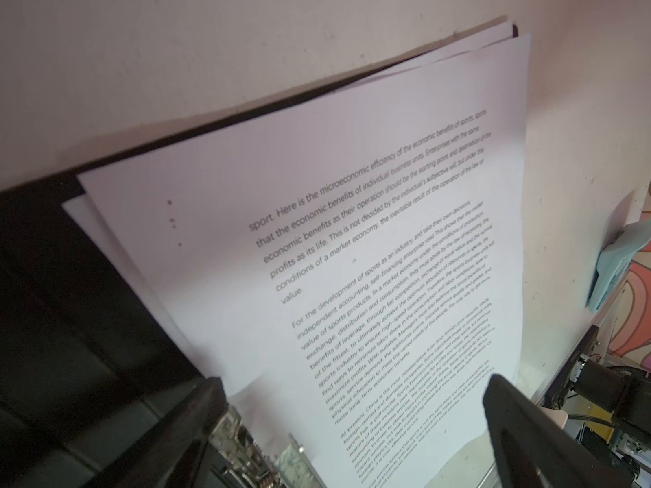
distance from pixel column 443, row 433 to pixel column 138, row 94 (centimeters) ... 29.5
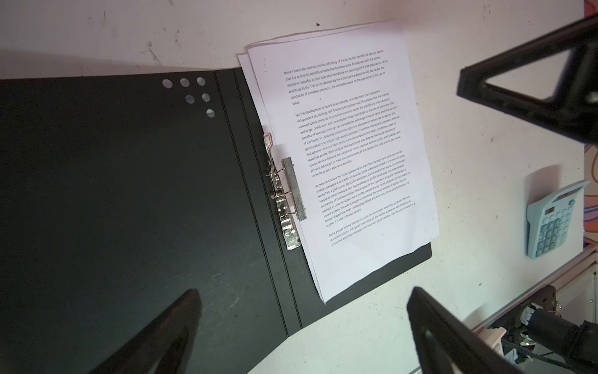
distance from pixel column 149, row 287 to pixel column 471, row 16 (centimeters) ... 56.2
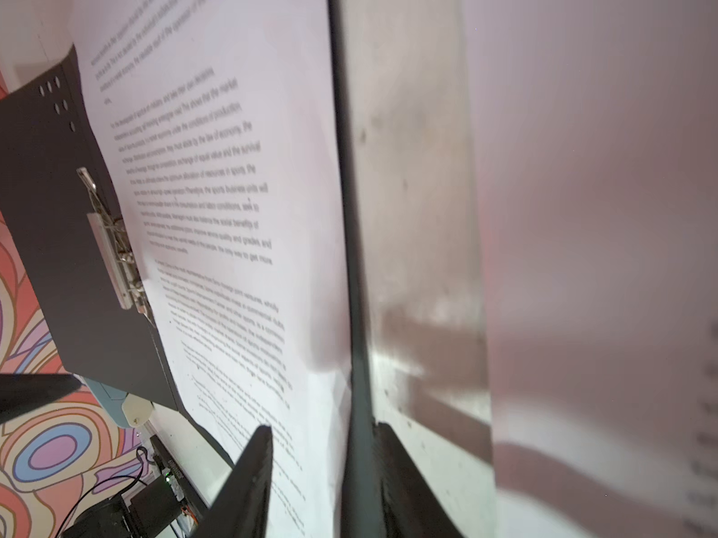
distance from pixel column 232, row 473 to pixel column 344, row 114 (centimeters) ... 9.0
